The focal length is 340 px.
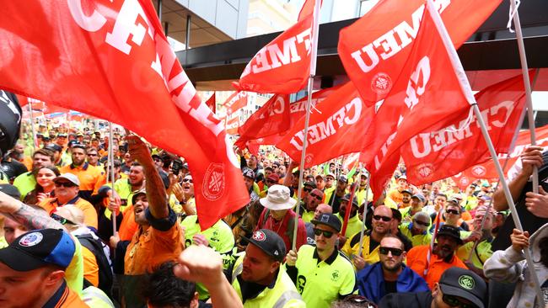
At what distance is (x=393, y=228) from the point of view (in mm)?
4582

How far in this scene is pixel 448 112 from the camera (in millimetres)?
2420

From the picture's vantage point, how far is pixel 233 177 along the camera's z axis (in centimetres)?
244

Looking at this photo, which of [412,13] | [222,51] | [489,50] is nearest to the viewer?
[412,13]

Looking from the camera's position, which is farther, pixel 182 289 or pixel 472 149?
pixel 472 149

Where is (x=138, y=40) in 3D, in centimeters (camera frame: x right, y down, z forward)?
(-83, -70, 208)

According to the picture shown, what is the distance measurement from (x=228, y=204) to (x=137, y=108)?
2.90 ft

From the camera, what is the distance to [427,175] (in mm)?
3672

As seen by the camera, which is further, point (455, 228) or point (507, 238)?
point (455, 228)

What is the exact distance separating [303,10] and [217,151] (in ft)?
9.91

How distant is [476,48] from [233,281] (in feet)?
17.8

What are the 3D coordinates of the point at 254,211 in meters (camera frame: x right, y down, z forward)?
(-0.30, 0.87, 5.09)

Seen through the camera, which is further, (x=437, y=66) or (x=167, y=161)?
(x=167, y=161)

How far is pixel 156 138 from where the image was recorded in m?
2.07

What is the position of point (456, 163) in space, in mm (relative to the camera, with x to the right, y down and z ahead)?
(1921, 102, 3553)

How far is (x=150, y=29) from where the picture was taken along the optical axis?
2.21 m

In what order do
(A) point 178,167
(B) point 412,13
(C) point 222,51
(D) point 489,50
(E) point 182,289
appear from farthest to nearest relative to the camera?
(C) point 222,51 → (A) point 178,167 → (D) point 489,50 → (B) point 412,13 → (E) point 182,289

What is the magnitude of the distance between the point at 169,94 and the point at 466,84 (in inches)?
79.6

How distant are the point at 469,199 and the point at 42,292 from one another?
1383cm

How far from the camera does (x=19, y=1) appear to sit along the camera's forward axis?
5.80 ft

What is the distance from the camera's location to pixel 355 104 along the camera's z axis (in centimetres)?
456

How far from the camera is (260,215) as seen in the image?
191 inches

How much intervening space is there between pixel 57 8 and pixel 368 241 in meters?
4.16
